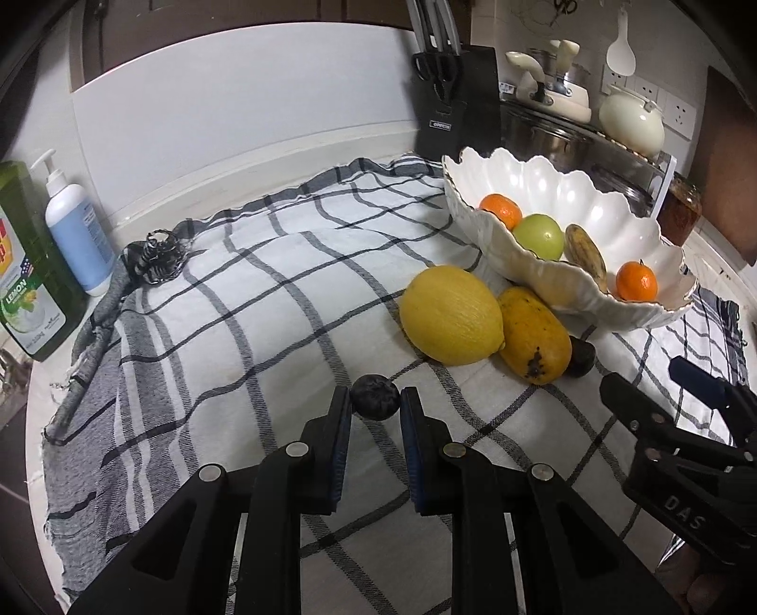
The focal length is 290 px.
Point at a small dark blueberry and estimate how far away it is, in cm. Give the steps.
Position in the image: (376, 402)
Edge pixels: (375, 374), (375, 420)
Apparent size = 420 - 374 = 46 px
True size ~ 2.0 cm
Distance = focal length * true size / apparent size = 290 * 2.0 / 46 = 12.6 cm
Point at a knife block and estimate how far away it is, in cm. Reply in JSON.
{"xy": [457, 109], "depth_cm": 35.7}
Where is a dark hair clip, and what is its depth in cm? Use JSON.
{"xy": [159, 256], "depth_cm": 22.8}
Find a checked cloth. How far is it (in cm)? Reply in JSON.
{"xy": [265, 303], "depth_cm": 21.2}
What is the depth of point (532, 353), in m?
0.14
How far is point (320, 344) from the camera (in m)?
0.19
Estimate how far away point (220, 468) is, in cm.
6.3
